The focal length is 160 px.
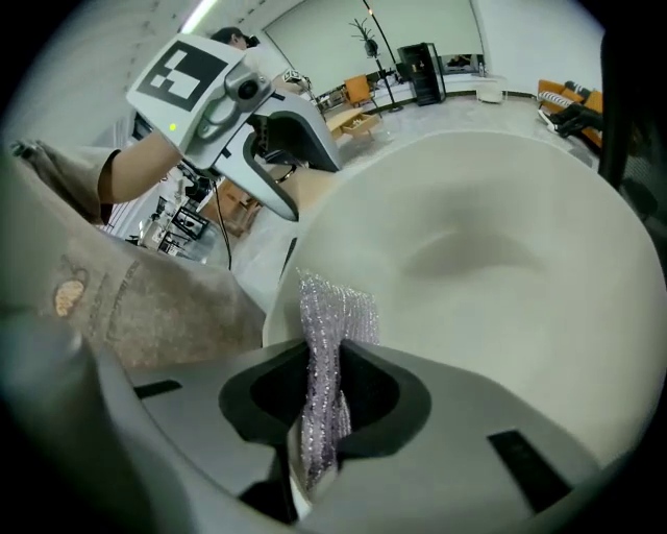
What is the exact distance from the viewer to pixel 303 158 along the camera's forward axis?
0.509ft

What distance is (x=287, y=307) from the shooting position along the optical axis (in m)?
0.111

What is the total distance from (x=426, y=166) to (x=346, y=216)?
0.093 m

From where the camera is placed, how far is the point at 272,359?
0.070 m

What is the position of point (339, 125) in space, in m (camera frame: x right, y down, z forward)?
(0.085, -1.544, 1.434)

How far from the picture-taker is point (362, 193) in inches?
5.33

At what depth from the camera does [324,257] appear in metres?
0.131

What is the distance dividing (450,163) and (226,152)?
0.666 ft

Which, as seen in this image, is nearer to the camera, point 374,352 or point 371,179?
point 374,352

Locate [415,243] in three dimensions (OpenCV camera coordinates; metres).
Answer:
(0.088, -0.021, 0.153)

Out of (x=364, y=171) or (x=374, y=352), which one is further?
(x=364, y=171)

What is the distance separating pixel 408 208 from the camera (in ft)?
0.468

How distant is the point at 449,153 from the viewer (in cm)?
11.0

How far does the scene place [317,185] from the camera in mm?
144

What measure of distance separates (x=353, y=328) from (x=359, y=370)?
3.9 centimetres

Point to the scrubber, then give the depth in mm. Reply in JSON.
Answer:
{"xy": [331, 323], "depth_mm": 106}

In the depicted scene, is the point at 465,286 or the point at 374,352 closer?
the point at 374,352
